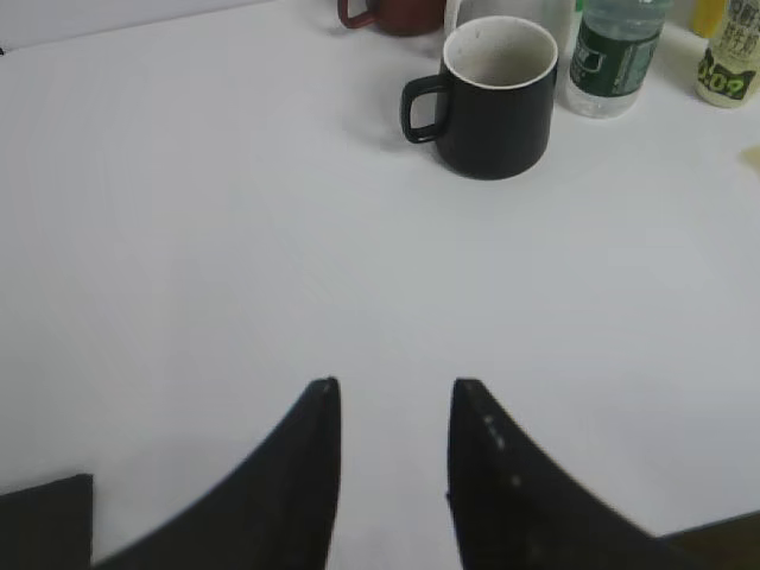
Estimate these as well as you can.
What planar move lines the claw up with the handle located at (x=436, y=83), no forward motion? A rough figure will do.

Right by 4 cm; up by 4 cm

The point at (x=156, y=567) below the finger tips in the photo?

Yes

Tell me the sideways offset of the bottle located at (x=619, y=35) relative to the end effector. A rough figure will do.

Right by 17 cm

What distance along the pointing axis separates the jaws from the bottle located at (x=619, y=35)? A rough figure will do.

36 cm

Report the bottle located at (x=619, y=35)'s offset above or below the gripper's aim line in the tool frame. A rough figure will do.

Up by 8 cm

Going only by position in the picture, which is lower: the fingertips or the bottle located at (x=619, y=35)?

The fingertips

